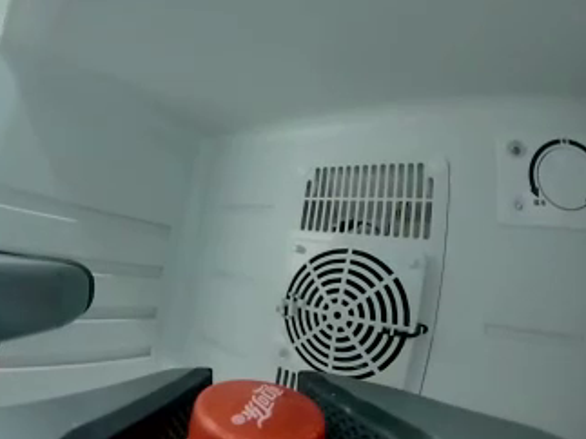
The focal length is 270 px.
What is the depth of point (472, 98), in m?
0.127
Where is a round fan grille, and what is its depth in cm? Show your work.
Pixel: (352, 311)
Opposite edges: (300, 267), (395, 362)
Apparent size = sqrt((395 - 300)^2 + (362 - 267)^2) = 134 px
Real size: about 8.3 cm
Distance = focal length * real size / apparent size = 270 * 8.3 / 134 = 16.7 cm
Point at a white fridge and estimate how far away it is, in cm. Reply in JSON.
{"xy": [127, 57], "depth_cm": 14.9}
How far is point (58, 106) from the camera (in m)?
0.171
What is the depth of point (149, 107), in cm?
21.1
